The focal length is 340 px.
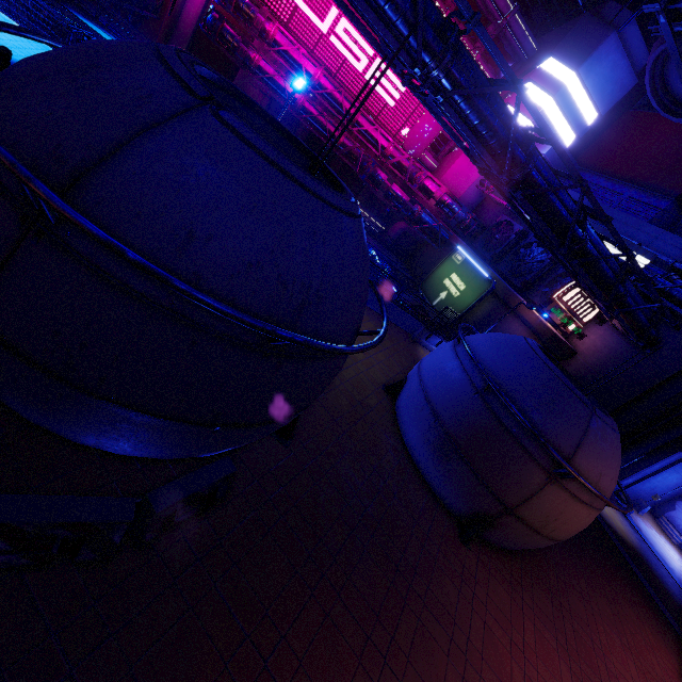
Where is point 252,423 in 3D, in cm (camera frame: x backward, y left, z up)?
(-560, 146, -136)

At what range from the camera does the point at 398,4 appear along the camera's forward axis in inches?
378

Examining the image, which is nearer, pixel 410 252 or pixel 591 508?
pixel 591 508

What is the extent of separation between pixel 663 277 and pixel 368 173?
25.0 metres

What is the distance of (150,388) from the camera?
440 cm

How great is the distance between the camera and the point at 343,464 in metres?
9.13

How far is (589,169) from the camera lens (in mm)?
36000

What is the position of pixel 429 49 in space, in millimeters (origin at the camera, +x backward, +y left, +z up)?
(-10320, -2693, 8821)

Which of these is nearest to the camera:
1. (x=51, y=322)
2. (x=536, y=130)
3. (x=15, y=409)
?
(x=51, y=322)

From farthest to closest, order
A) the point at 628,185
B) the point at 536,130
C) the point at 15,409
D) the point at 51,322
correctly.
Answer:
the point at 628,185 > the point at 536,130 > the point at 15,409 > the point at 51,322

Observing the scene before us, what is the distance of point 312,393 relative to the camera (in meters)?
6.38

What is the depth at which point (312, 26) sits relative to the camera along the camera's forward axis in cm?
3150

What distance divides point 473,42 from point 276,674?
49.3 m

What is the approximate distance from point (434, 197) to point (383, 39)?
25.7 m

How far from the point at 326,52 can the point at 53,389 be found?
40.3m

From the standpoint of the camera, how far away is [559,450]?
9430mm

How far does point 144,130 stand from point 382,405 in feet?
35.1

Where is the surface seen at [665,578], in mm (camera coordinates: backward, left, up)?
(-21188, -20161, -14732)

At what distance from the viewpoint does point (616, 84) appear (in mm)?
34000

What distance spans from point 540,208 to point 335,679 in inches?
647

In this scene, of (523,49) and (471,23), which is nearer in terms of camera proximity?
(471,23)

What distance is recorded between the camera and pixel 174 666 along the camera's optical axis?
440cm

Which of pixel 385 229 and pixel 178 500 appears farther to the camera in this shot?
pixel 385 229
